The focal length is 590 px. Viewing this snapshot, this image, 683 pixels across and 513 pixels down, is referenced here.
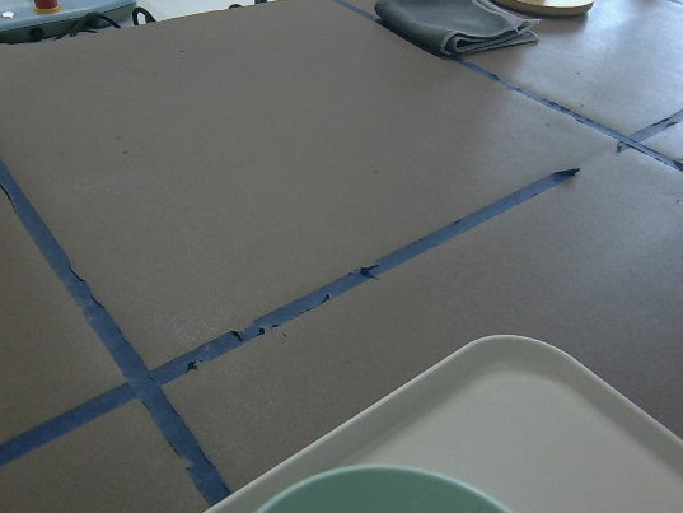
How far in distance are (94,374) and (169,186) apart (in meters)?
0.150

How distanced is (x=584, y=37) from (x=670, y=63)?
92 millimetres

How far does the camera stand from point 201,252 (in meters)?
0.326

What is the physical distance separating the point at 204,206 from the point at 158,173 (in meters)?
0.048

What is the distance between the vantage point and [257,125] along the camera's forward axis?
44.2cm

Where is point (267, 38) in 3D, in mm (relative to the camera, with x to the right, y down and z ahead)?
(-72, -211, 578)

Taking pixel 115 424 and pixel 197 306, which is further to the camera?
pixel 197 306

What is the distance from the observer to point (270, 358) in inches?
10.74

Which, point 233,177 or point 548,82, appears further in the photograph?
point 548,82

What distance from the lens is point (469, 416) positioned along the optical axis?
0.253 meters

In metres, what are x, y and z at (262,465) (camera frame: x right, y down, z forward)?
(-0.031, 0.082, 0.232)

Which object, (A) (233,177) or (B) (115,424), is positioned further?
(A) (233,177)

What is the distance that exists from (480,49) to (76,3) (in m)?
0.578

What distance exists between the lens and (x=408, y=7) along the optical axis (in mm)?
626

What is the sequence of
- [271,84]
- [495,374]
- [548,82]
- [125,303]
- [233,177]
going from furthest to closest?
[548,82] > [271,84] > [233,177] > [125,303] > [495,374]

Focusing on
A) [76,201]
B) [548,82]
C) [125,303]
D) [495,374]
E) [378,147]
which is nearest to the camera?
[495,374]

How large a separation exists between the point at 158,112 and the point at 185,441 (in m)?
0.288

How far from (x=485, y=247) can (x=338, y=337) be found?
115 mm

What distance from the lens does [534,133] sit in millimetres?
465

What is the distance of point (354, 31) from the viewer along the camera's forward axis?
2.002ft

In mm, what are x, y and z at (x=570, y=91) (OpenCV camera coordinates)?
(205, -148, 533)

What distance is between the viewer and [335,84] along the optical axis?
0.507 m

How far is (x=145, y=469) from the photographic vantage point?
227 mm
